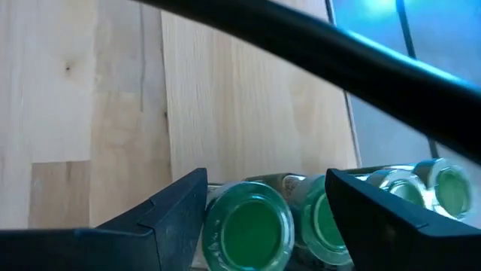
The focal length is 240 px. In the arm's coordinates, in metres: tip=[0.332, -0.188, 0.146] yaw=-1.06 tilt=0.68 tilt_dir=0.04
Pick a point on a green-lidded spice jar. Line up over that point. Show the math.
Green-lidded spice jar: at (396, 181)
Going straight down, the gripper lands at: (268, 177)
Offset right in the picture ≈ 0.081 m
Offset up in the picture ≈ 0.000 m
Picture right, in the arm's axes = (cos(yaw), sin(yaw)) = (cos(-1.06), sin(-1.06)) = (0.489, -0.872)
Picture up, in the arm's axes = (-sin(yaw), cos(yaw)) = (0.872, 0.489)
Move = offset right × picture right + offset up × picture up = 0.081 × (0.489, -0.872) + 0.000 × (0.872, 0.489) = (0.040, -0.071) m
New position = tip + move = (0.332, -0.188) + (0.040, -0.071) = (0.372, -0.259) m
Length of the move = √(0.040² + (-0.071)²) = 0.081 m
Lined up before moving (within 0.02 m)? 0.081 ≥ 0.02, so no
